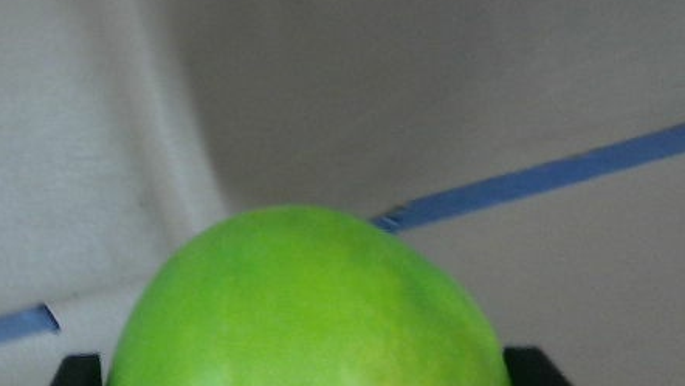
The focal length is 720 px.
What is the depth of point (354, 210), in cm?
22.6
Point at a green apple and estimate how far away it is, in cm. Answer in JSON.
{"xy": [295, 349], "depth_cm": 13.6}
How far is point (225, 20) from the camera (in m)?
0.205
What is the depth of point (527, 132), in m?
0.222
